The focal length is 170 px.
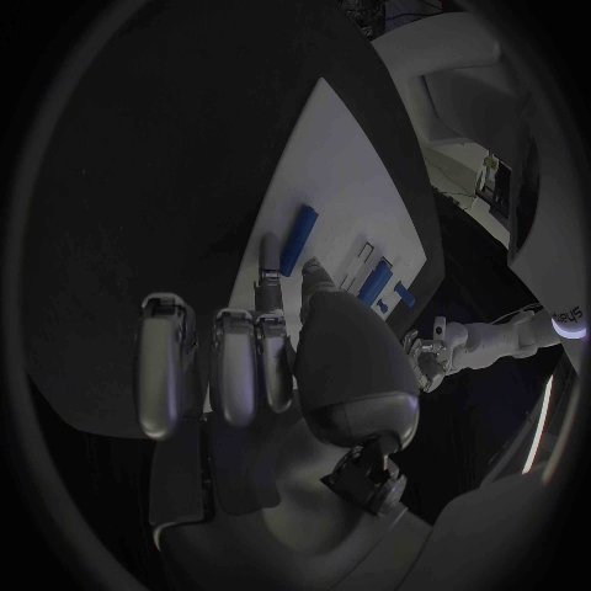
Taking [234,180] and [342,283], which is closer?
[234,180]

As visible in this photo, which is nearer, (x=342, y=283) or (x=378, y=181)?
(x=378, y=181)

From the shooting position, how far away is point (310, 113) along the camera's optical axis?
90 millimetres

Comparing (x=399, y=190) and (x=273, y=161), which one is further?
(x=399, y=190)

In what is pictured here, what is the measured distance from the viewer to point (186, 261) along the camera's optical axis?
0.115 meters

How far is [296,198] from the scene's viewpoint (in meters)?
0.123

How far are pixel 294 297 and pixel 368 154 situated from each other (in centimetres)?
14.1

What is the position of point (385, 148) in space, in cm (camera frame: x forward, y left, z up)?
(12.7, -9.6, 12.0)

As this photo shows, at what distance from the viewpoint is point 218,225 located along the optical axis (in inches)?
4.41

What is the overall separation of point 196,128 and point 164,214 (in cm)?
5.1

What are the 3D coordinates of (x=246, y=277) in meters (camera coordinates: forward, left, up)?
(0.143, 0.040, 0.012)

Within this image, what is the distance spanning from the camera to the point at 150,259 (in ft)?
0.327

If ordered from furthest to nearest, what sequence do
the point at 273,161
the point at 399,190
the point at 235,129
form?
the point at 399,190 > the point at 273,161 > the point at 235,129

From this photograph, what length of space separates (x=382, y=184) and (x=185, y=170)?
0.603 ft

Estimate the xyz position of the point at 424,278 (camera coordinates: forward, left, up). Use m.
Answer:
(0.388, -0.384, 0.038)

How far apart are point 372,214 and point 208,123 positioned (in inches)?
6.76

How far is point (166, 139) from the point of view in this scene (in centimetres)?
6.6

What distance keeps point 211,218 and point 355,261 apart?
0.152 m

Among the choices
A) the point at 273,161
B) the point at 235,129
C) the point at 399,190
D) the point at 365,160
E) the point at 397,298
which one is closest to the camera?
the point at 235,129

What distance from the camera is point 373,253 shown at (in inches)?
7.25

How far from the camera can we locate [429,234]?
10.45 inches

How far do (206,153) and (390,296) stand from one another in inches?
13.43

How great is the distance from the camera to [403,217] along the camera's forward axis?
195 millimetres
